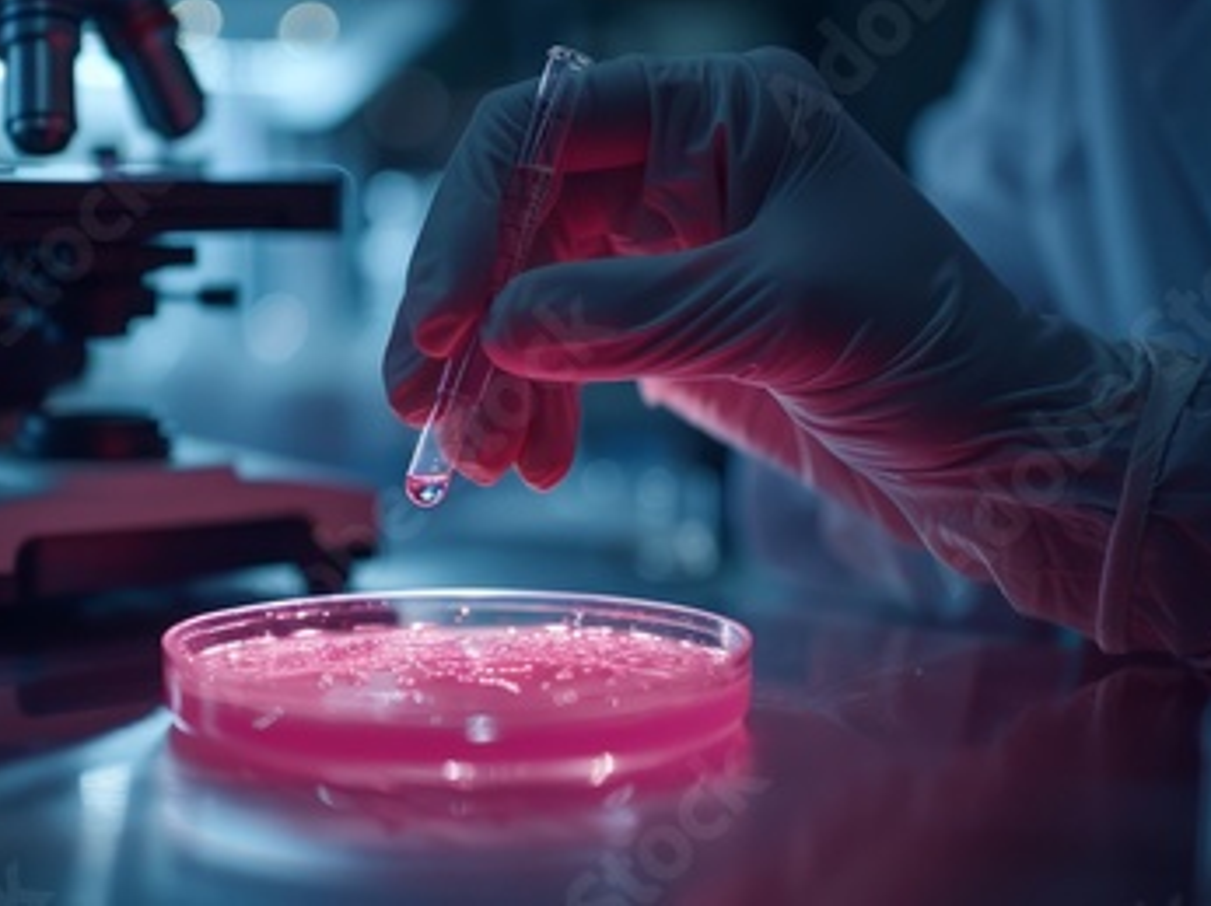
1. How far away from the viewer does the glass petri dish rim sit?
18.7 inches.
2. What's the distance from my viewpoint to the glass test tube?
18.2 inches.
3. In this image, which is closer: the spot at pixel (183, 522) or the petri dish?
The petri dish.
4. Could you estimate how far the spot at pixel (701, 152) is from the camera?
18.6 inches.
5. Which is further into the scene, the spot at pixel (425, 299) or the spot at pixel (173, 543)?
The spot at pixel (173, 543).
